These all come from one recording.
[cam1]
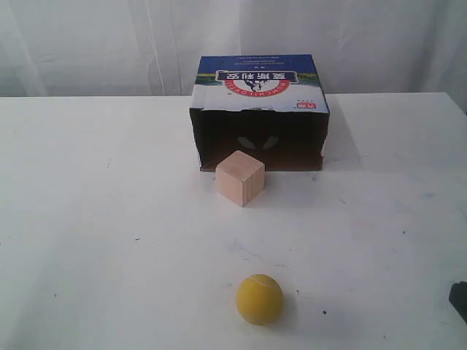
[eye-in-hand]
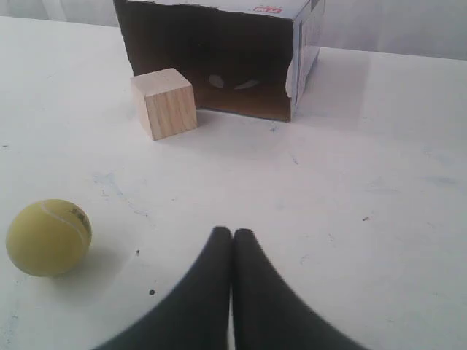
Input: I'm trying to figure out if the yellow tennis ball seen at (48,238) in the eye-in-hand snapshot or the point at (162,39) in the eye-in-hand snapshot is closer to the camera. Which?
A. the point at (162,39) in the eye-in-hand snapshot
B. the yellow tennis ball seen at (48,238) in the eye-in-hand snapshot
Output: B
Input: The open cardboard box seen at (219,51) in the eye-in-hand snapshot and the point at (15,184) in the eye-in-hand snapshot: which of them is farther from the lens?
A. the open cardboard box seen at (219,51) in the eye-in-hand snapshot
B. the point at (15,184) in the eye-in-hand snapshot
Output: A
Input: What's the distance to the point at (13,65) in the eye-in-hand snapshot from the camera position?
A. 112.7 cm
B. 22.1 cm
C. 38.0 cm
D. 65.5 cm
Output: D
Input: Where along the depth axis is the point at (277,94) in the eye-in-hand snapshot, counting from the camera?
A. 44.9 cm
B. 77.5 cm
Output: A
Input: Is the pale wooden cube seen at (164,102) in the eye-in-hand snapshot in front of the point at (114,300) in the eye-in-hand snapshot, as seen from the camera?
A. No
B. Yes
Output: A
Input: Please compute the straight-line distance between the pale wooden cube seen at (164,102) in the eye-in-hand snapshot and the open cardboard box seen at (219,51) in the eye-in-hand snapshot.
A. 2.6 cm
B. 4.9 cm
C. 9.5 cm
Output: C
